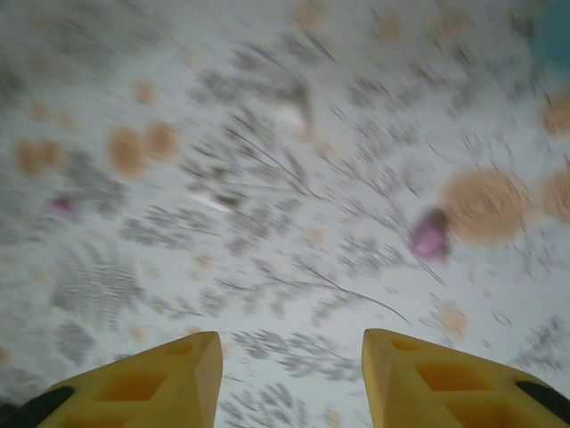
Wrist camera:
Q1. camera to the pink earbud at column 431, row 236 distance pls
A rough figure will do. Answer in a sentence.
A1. From the lens, the pink earbud at column 431, row 236 is about 192 millimeters away.

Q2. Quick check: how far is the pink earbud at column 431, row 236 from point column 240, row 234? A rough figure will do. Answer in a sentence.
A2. A string stretched from the pink earbud at column 431, row 236 to point column 240, row 234 would measure 127 millimeters.

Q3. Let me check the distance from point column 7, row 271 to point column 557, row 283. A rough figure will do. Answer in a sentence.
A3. Measured point to point, point column 7, row 271 and point column 557, row 283 are 531 millimeters apart.

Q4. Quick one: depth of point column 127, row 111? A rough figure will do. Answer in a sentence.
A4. Point column 127, row 111 appears at a camera distance of 274 millimeters.

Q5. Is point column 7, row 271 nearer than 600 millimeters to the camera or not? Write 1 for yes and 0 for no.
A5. 1

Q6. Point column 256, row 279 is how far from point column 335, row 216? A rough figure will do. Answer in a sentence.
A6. The 3D distance between point column 335, row 216 and point column 256, row 279 comes to 78 millimeters.

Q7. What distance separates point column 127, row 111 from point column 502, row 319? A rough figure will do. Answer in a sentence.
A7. In the real scene, point column 127, row 111 and point column 502, row 319 are separated by 292 millimeters, point to point.

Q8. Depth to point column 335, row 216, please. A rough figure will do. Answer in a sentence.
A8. In this image, the depth of point column 335, row 216 is roughly 215 millimeters.

